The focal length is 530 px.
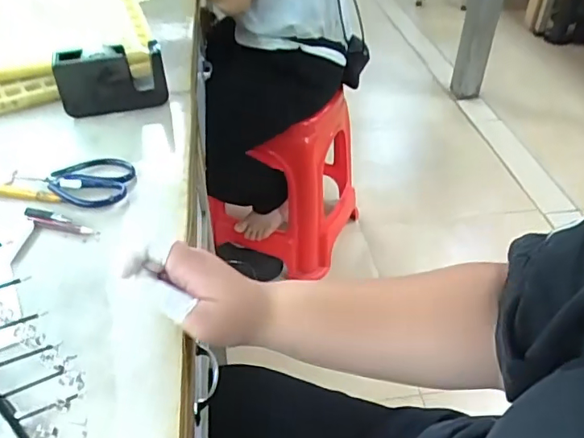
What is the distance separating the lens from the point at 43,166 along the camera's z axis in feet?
2.11

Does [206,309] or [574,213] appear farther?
[574,213]

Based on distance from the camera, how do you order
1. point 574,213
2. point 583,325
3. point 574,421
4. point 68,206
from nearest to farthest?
point 574,421 → point 583,325 → point 68,206 → point 574,213

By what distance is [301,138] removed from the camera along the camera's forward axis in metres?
1.27

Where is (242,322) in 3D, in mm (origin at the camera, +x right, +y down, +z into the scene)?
(-37, 77, 393)

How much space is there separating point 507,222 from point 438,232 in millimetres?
257

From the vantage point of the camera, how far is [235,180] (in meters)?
1.37

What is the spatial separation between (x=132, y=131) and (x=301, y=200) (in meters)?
0.78

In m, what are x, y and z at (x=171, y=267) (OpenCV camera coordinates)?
(-0.089, 0.036, 0.386)

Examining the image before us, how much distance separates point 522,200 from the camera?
1.71 metres

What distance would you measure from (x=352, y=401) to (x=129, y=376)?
0.910ft

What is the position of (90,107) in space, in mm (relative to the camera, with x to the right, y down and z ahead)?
(-251, -139, 657)

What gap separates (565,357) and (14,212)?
0.49m

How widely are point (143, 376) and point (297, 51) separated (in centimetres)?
92.4

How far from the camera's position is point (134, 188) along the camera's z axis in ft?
1.81

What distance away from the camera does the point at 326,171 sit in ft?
5.58

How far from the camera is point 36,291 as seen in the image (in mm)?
457

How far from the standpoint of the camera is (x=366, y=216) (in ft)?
5.52

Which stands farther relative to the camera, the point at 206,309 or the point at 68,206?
the point at 68,206

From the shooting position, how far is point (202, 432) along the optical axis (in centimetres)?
50.1

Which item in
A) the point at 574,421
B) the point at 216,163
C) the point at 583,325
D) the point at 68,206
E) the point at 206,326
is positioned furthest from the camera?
the point at 216,163

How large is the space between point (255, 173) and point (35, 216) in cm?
87.1
